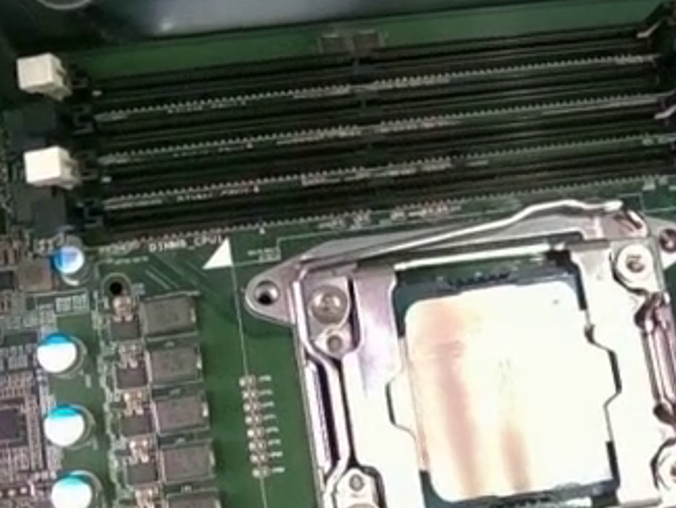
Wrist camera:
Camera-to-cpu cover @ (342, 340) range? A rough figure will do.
7 inches.
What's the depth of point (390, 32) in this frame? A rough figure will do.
It's about 8 inches away.
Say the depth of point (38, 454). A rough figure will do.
About 7 inches from the camera.
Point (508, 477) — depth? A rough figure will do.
Point (508, 477) sits about 7 inches away.
